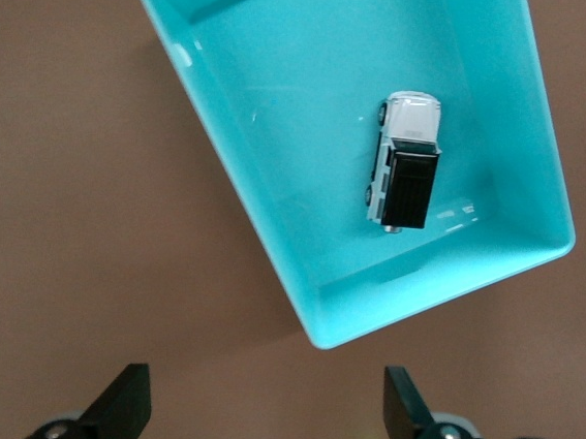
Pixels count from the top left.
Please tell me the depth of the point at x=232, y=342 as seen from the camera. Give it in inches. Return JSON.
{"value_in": 17.8}

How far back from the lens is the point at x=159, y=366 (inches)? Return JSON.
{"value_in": 18.1}

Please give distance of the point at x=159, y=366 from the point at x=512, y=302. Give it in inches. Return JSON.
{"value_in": 16.3}

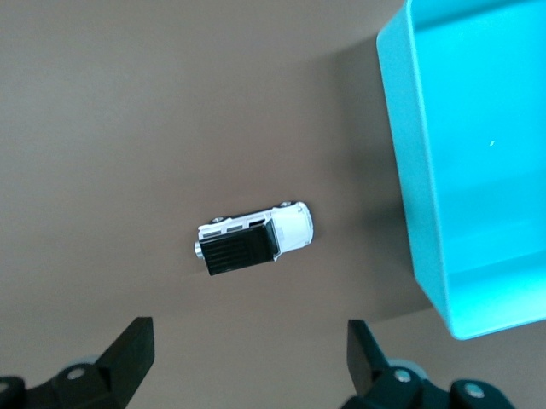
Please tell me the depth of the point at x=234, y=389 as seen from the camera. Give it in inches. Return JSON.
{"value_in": 17.9}

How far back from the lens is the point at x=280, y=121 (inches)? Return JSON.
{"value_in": 14.2}

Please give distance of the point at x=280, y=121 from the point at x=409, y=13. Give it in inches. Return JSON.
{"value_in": 6.2}

